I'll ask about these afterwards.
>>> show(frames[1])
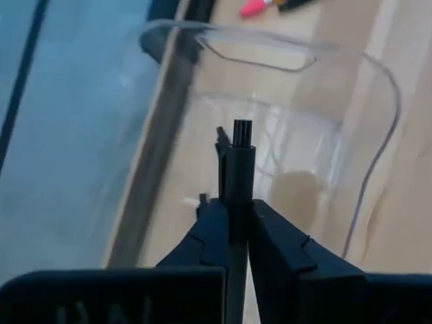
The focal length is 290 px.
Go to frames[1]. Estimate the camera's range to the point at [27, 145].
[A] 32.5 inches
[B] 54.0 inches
B
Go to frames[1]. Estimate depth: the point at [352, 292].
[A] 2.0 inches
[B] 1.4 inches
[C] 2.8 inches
B
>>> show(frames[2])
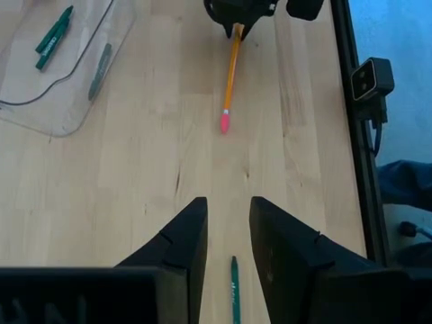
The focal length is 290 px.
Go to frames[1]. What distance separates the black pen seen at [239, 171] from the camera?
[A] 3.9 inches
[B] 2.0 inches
A
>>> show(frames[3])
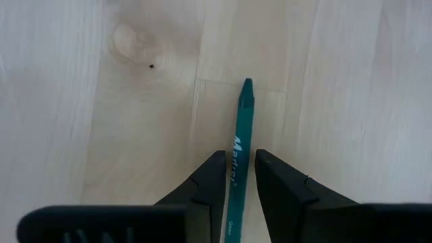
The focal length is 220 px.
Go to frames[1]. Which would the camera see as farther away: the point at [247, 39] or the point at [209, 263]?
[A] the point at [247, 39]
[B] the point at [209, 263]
A
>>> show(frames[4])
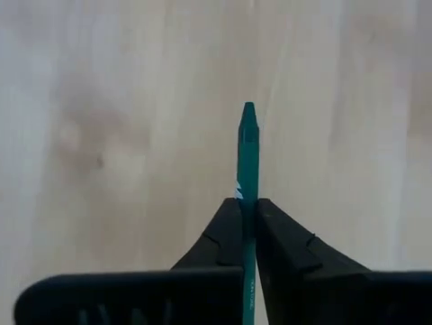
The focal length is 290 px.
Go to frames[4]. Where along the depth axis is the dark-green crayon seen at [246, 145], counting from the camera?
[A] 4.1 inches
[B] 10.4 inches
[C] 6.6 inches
A
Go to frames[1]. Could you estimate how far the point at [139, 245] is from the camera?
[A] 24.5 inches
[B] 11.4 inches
B
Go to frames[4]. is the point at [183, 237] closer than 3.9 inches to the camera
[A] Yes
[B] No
B
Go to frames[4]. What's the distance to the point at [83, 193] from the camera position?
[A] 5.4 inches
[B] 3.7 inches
A
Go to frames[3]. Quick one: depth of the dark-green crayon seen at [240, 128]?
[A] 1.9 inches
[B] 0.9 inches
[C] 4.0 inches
C
